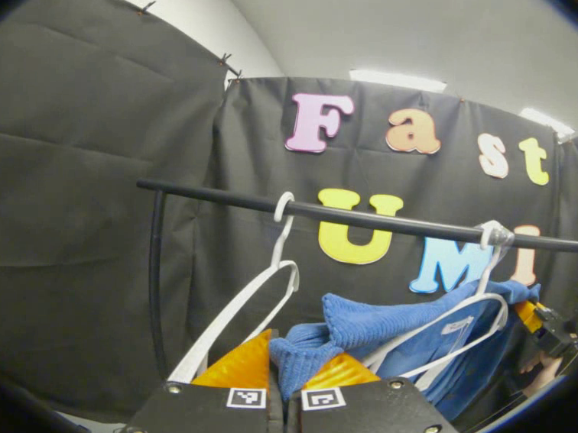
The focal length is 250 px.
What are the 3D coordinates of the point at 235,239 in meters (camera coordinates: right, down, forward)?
(-0.220, 0.108, 0.979)

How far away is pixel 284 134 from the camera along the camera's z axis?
3.358 feet

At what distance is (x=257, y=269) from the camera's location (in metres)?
0.945

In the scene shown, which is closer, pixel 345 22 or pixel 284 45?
pixel 345 22

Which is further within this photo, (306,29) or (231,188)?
(306,29)

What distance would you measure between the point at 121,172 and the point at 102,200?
135 mm

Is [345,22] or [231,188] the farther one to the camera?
[345,22]

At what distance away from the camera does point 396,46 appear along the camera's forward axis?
173.5 cm

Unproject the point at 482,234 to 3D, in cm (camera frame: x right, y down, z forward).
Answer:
(20.7, 2.5, 20.1)

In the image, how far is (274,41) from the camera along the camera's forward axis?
202.2cm

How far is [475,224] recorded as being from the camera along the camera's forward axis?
2.655ft

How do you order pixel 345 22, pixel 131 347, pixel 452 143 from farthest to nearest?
pixel 345 22 → pixel 452 143 → pixel 131 347

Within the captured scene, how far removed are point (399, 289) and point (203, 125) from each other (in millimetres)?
1169

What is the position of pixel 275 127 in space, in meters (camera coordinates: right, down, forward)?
(-0.059, -0.452, 1.029)

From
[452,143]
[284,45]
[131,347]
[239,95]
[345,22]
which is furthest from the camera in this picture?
[284,45]

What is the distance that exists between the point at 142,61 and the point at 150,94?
0.179m

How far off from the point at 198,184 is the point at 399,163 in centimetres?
87.7

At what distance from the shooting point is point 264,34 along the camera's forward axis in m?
1.896

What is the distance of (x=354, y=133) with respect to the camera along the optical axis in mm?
963

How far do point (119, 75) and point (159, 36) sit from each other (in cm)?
33.2

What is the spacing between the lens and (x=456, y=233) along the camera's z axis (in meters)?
0.216

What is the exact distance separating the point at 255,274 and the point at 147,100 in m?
0.901

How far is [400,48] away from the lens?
1756 mm
